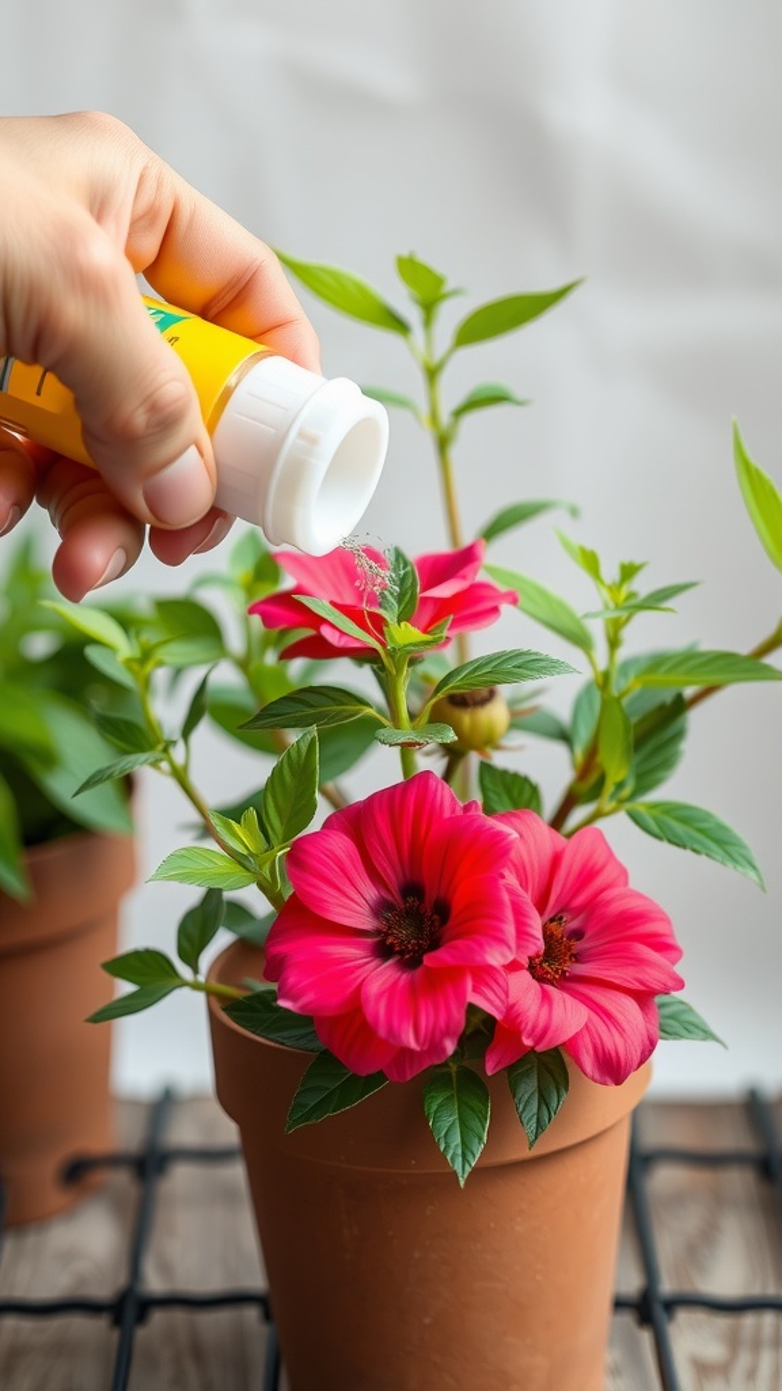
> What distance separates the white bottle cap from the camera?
Looks like 451 mm.
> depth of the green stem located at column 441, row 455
Its depth is about 560 mm.
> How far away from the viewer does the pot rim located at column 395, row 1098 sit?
463 mm from the camera.
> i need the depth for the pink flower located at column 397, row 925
455 mm or so.
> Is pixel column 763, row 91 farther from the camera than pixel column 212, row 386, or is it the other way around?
Pixel column 763, row 91.
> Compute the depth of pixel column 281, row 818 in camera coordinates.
It's 462 mm away.
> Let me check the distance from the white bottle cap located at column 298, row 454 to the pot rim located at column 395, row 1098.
I'd say 130 mm.
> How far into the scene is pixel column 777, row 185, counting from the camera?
688 mm or so.
